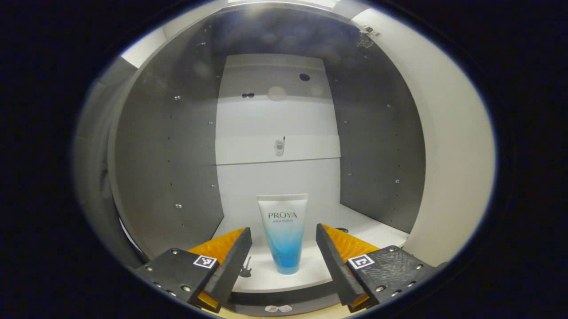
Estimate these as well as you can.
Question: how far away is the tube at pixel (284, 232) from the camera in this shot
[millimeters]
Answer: approx. 135 mm

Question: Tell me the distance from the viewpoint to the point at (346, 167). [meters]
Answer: approx. 0.399 m

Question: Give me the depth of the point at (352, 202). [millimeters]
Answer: approx. 367 mm

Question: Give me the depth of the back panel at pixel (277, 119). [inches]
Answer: approx. 16.6 in

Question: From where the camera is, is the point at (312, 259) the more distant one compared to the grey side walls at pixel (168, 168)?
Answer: yes

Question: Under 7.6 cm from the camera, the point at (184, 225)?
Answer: no

